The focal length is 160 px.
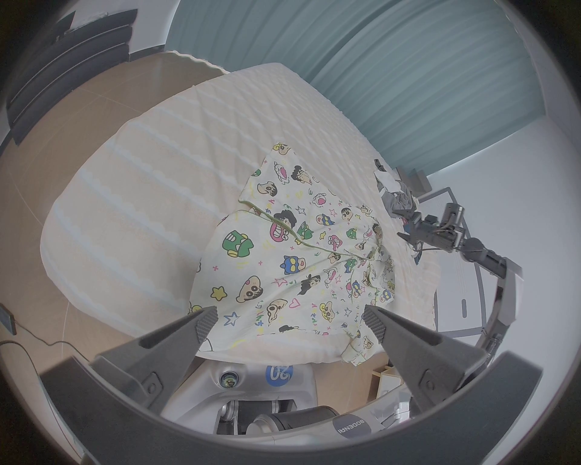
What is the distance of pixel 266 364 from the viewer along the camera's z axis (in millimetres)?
255

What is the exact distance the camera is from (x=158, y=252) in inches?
7.06

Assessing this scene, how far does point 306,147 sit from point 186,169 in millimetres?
389

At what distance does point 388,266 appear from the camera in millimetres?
541

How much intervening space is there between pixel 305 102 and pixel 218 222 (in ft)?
2.597

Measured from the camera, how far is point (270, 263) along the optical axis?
0.893 feet

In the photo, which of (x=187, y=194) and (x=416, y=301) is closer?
(x=187, y=194)

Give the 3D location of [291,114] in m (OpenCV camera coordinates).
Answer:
(0.006, -0.457, 0.519)

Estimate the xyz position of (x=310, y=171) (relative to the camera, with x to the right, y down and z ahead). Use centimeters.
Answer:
(6.1, -18.5, 45.3)

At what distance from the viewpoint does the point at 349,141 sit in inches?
30.98

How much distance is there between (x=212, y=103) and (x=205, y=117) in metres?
0.081

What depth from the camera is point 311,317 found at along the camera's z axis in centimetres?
28.3

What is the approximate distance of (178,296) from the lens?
0.590 ft

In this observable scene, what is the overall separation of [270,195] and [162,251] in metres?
0.215

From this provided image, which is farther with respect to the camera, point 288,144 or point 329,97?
point 329,97

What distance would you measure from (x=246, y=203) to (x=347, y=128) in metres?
1.002

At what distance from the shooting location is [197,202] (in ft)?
0.785

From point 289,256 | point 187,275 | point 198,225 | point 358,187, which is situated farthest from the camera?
point 358,187

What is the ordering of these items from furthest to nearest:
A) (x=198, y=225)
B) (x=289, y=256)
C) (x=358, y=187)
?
(x=358, y=187) → (x=289, y=256) → (x=198, y=225)

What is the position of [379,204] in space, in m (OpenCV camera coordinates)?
(0.439, -0.142, 0.705)

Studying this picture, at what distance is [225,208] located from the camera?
26.6cm

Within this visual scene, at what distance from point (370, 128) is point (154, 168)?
5.701ft

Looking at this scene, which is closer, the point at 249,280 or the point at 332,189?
the point at 249,280
